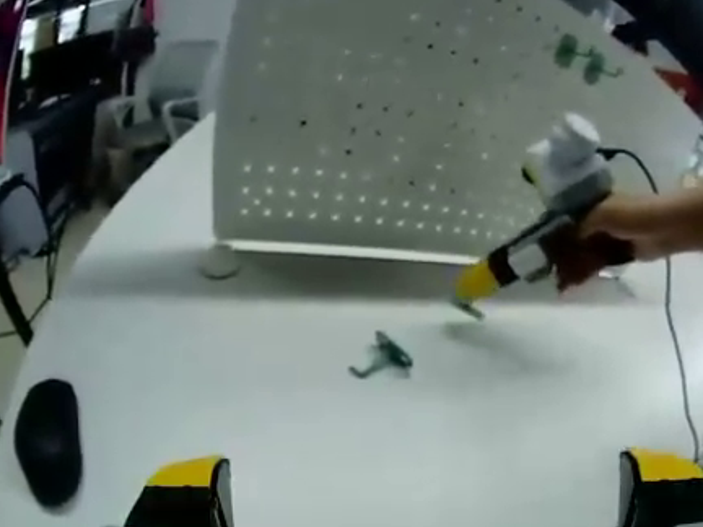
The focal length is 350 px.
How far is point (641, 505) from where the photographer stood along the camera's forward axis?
0.047 meters

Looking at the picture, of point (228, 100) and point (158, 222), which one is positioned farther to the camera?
point (158, 222)

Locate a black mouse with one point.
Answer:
[46, 441]

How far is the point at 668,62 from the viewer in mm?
2136

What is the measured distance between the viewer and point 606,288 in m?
0.489

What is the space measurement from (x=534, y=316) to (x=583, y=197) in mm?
198

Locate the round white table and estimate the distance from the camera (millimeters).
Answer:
(384,469), 213 millimeters

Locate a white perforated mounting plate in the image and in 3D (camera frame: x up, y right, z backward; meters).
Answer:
[384,93], at (0.169, 0.026, -0.314)

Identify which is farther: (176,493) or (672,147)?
(672,147)

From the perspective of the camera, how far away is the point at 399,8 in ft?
0.857

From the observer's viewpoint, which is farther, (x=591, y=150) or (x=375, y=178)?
(x=375, y=178)

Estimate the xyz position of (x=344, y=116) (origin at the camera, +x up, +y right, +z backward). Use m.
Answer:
(0.147, -0.012, -0.325)

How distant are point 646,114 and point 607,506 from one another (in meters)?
0.513

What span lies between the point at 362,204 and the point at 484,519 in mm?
330

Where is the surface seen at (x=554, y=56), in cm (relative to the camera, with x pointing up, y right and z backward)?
(24.5, 21.1, -29.1)

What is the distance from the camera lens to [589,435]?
243 millimetres

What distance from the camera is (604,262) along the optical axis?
265 millimetres

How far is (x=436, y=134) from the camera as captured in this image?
0.347 meters

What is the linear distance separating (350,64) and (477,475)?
373mm

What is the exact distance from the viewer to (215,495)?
0.251 feet
